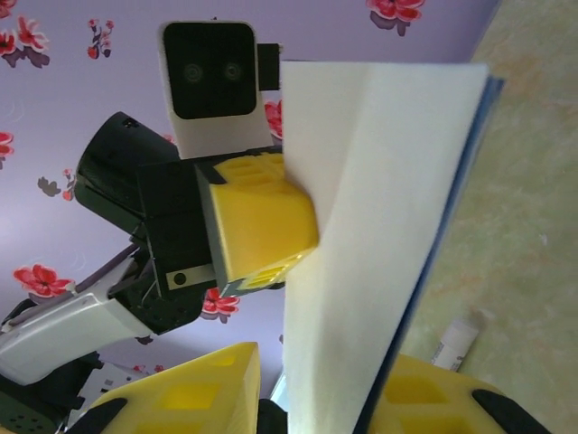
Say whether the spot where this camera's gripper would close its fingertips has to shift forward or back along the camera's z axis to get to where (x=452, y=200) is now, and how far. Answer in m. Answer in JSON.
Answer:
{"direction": "back", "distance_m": 0.043}

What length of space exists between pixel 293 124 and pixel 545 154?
0.35m

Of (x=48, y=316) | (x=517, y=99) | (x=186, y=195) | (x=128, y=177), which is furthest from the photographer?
(x=517, y=99)

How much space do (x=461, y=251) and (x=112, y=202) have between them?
366 mm

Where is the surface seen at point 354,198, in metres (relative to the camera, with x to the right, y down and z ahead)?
(0.014, -0.004, 0.079)

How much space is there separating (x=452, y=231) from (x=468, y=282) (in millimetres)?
79

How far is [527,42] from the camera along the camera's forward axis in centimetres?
43.8

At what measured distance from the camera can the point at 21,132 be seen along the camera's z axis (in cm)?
62.7

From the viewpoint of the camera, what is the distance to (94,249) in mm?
702

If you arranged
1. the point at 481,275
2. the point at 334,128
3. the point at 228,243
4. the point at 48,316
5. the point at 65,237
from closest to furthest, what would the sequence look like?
the point at 334,128
the point at 228,243
the point at 48,316
the point at 481,275
the point at 65,237

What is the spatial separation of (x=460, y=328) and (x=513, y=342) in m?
0.05

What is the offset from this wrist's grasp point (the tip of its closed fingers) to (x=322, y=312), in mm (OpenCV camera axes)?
(8, -8, 14)

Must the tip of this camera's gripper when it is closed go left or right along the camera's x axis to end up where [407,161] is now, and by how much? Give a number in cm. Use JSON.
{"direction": "right", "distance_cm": 1.7}

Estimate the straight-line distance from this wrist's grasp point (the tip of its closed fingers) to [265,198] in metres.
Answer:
0.05

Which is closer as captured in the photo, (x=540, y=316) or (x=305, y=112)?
(x=305, y=112)

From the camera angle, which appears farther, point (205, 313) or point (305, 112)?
point (205, 313)

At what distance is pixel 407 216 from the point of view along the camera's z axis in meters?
0.06

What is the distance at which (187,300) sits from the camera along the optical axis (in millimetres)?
266

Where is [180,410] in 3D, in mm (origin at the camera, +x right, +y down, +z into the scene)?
(-19, 33, 60)

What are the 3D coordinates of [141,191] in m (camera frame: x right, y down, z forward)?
(-0.067, -0.012, 0.157)

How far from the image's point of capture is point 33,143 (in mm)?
634

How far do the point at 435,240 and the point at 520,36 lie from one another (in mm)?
545

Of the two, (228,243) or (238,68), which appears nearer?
(228,243)

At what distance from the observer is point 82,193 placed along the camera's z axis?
0.786 ft

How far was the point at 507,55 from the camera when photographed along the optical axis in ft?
1.54

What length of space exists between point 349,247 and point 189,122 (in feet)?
0.38

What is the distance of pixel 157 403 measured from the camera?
6.4 centimetres
